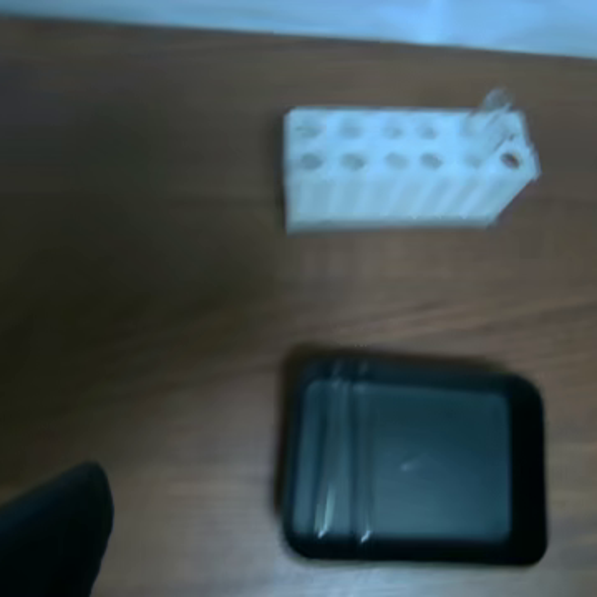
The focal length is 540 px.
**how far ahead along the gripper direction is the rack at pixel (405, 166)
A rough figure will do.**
about 0.32 m

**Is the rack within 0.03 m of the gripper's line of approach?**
yep

